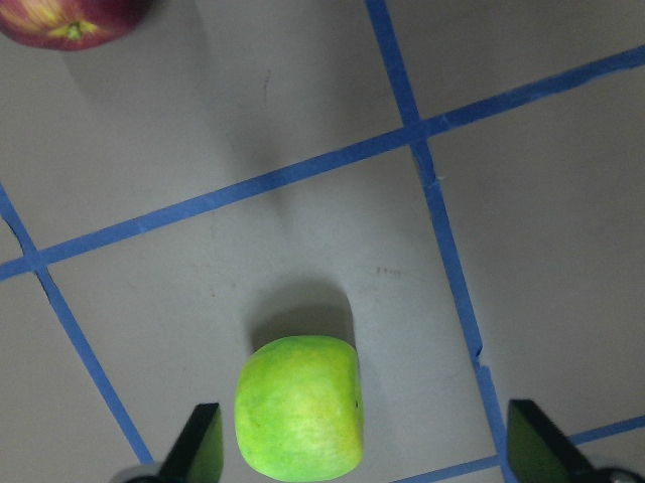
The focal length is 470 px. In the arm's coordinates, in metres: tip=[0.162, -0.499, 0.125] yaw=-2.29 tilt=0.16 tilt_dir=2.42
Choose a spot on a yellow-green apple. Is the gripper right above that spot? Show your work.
Yellow-green apple: at (298, 401)
Where the gripper would land: (346, 279)
Gap right in the picture ~ -0.027 m
Gap up in the picture ~ -0.040 m
Picture right, in the arm's axes = (cos(yaw), sin(yaw)) = (cos(-2.29), sin(-2.29)) = (-0.659, -0.752)
Picture up, in the arm's axes = (-sin(yaw), cos(yaw)) = (0.752, -0.659)
Move = gap right * picture right + gap up * picture up = -0.027 * (-0.659, -0.752) + (-0.040) * (0.752, -0.659) = (-0.012, 0.047) m
New position = tip + move = (0.162, -0.499) + (-0.012, 0.047) = (0.150, -0.452) m
Distance to move = sqrt((-0.012)**2 + 0.047**2) = 0.049 m
Lined up (within 0.02 m)? 0.049 >= 0.02, so no
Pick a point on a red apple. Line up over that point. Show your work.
Red apple: at (47, 24)
Where the gripper would land: (346, 279)
Gap right in the picture ~ -0.123 m
Gap up in the picture ~ 0.136 m
Picture right, in the arm's axes = (cos(yaw), sin(yaw)) = (cos(-2.29), sin(-2.29)) = (-0.659, -0.752)
Picture up, in the arm's axes = (-sin(yaw), cos(yaw)) = (0.752, -0.659)
Move = gap right * picture right + gap up * picture up = -0.123 * (-0.659, -0.752) + 0.136 * (0.752, -0.659) = (0.183, 0.003) m
New position = tip + move = (0.162, -0.499) + (0.183, 0.003) = (0.345, -0.496) m
Distance to move = sqrt(0.183**2 + 0.003**2) = 0.183 m
Lined up before moving (within 0.02 m)? 0.183 >= 0.02, so no
